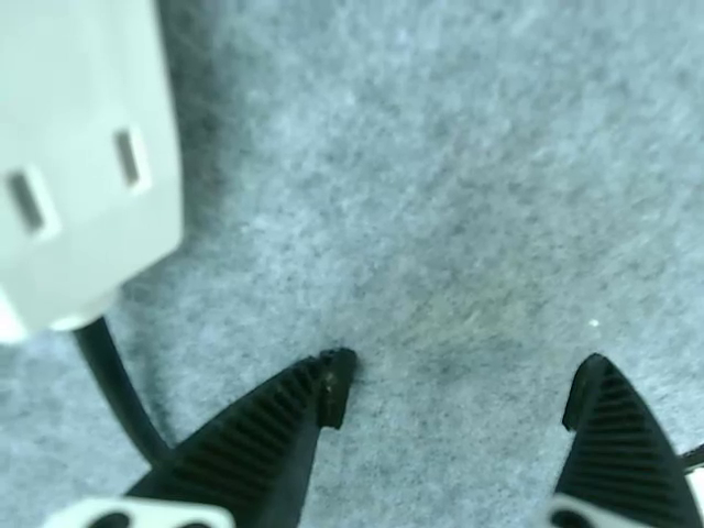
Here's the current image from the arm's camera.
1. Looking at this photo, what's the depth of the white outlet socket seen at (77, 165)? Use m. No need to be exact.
0.05 m.
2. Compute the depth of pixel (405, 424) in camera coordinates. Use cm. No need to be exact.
13 cm.
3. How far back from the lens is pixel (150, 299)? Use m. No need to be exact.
0.09 m.
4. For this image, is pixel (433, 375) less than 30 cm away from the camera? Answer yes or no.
Yes.
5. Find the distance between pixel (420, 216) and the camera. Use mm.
90 mm.
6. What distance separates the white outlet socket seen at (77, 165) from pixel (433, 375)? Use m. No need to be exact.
0.09 m.
